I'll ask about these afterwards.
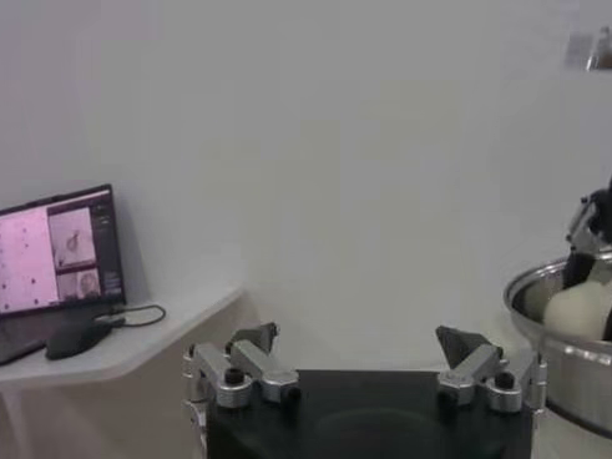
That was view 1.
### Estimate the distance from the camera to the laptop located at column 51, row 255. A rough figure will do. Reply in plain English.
94 centimetres from the camera.

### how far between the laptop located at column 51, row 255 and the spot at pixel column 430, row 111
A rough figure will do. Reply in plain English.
I get 84 centimetres.

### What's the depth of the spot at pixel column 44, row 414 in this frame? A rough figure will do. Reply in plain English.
The depth is 106 centimetres.

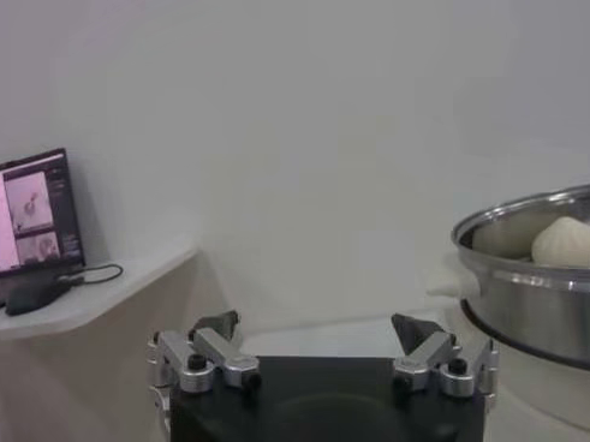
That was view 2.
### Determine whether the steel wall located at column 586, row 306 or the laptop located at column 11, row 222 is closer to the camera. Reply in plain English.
The steel wall is closer.

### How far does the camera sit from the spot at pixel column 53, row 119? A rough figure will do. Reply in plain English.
About 88 centimetres.

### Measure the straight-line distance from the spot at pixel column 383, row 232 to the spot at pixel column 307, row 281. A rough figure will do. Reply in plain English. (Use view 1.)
~18 centimetres

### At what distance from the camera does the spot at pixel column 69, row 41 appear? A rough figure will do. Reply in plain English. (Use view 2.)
That's 84 centimetres.

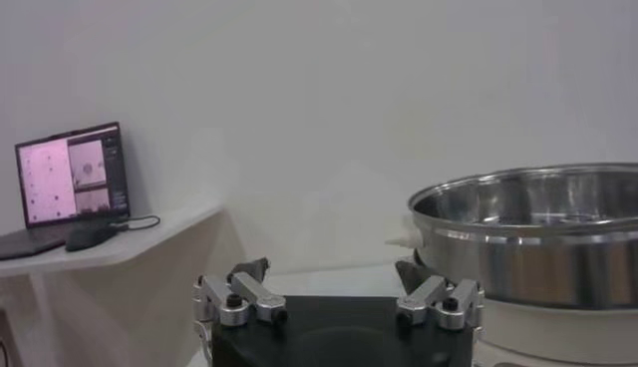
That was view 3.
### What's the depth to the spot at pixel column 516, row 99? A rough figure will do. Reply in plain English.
Roughly 67 centimetres from the viewpoint.

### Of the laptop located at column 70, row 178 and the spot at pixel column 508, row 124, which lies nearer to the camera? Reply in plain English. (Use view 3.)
The spot at pixel column 508, row 124 is nearer the lens.

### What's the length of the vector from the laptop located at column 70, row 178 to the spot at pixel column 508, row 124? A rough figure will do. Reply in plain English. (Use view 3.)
roughly 111 centimetres

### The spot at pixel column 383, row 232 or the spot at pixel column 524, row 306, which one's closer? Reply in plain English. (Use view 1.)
The spot at pixel column 524, row 306 is the nearer one.

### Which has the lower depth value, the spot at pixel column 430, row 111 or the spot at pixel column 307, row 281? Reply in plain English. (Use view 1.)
The spot at pixel column 430, row 111 is in front.

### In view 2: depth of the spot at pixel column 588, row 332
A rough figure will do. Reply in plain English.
Estimated at 25 centimetres.

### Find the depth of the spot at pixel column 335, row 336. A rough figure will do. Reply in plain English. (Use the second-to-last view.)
That's 72 centimetres.

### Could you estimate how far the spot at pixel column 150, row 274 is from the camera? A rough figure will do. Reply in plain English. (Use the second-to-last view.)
The camera is 65 centimetres from the spot at pixel column 150, row 274.

